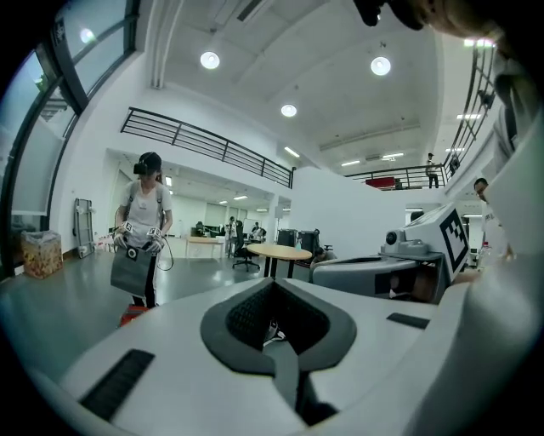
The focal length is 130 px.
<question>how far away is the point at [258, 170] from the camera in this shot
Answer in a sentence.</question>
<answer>The distance between the lens and the point at [258, 170] is 4.60 m.</answer>
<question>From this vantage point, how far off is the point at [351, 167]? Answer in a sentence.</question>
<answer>Measured from the camera, the point at [351, 167] is 7.63 m away.</answer>
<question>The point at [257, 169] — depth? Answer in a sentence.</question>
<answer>The camera depth at the point at [257, 169] is 4.55 m.</answer>
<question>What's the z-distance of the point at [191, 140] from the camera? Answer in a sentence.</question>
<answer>The camera is separated from the point at [191, 140] by 3.06 m.</answer>
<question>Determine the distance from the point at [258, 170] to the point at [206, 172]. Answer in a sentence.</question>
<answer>Going straight from the point at [258, 170] to the point at [206, 172] covers 1.94 m.</answer>
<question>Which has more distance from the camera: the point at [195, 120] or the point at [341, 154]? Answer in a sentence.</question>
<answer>Given the point at [341, 154] and the point at [195, 120], the farther one from the lens is the point at [341, 154].</answer>
